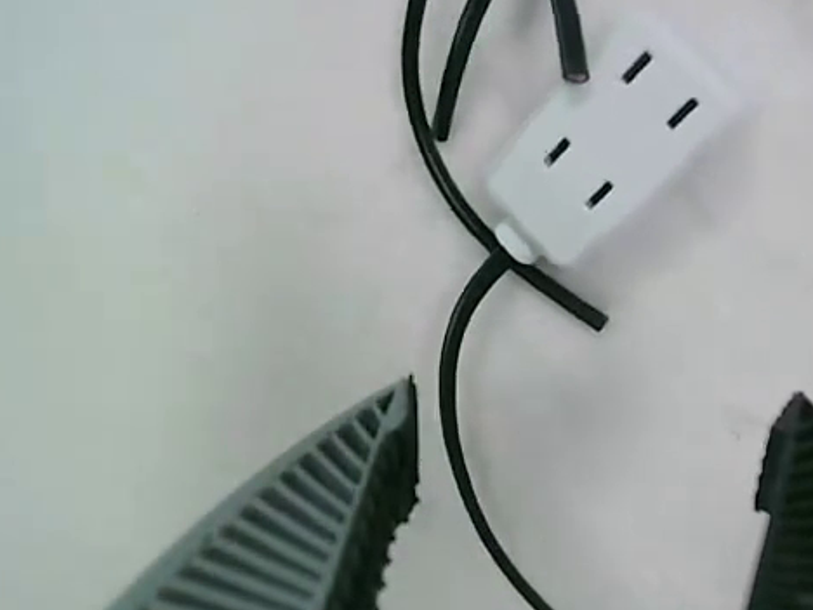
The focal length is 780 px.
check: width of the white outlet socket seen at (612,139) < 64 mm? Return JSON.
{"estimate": true}
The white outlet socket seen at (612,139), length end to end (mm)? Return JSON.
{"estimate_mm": 52}
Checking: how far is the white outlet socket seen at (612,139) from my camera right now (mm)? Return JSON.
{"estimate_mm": 160}
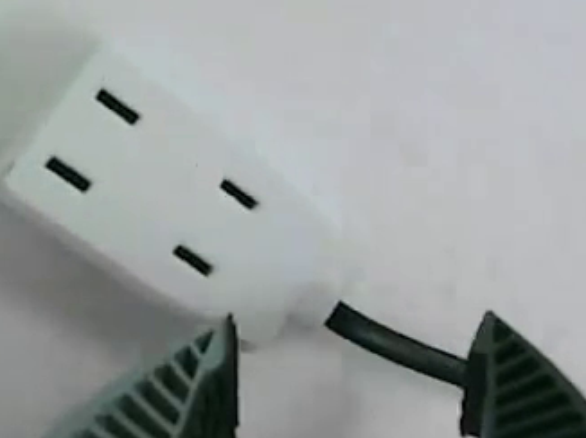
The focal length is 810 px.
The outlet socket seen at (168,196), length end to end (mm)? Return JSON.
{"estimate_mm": 61}
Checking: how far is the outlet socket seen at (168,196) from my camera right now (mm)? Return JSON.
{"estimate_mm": 132}
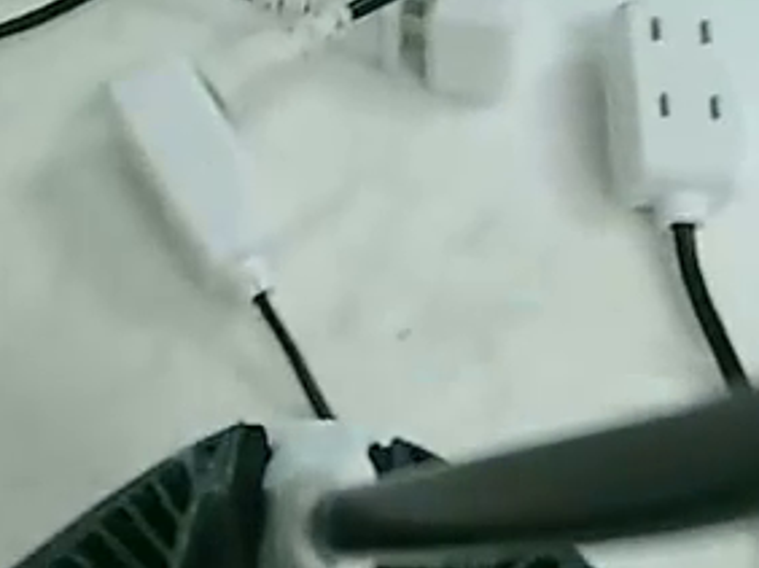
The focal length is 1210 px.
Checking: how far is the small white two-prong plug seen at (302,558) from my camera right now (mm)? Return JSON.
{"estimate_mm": 118}
